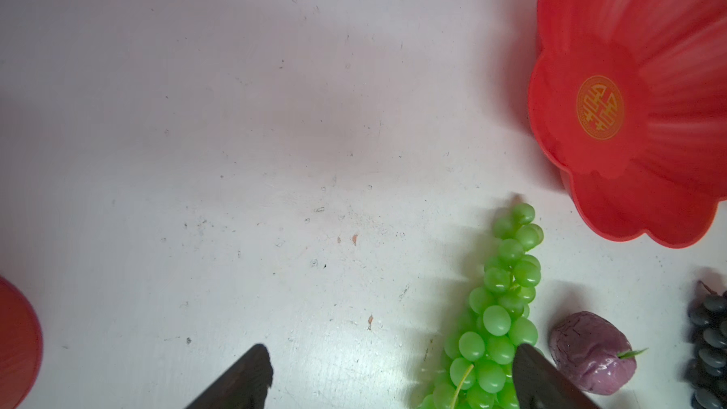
(1) In this image, is the wrinkled purple round fruit @ x=589, y=343 less than 120 mm from the tips of the fingers? Format: JSON
Solution: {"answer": false}
